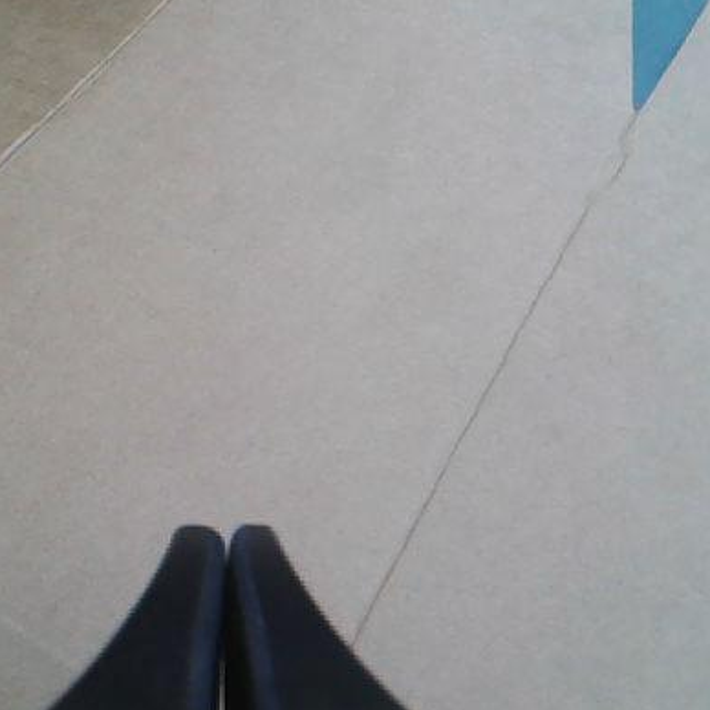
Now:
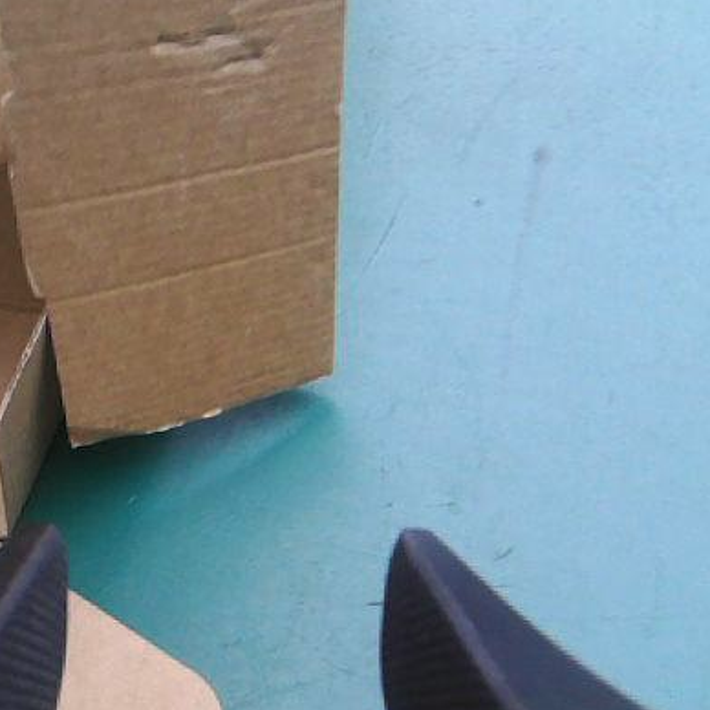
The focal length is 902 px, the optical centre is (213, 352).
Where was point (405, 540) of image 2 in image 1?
on the gripper
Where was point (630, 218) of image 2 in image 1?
out of view
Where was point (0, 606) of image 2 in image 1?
on the gripper
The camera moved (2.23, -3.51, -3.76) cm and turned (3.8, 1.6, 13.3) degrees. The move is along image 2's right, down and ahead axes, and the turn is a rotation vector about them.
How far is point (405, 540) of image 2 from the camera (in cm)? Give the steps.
Match in image 1: it moves with the camera, so can't triangulate
Depth by eye ≈ 11.6 cm
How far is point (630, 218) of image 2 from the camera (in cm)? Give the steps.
Match in image 1: out of view, so can't triangulate
Depth by eye ≈ 36.5 cm
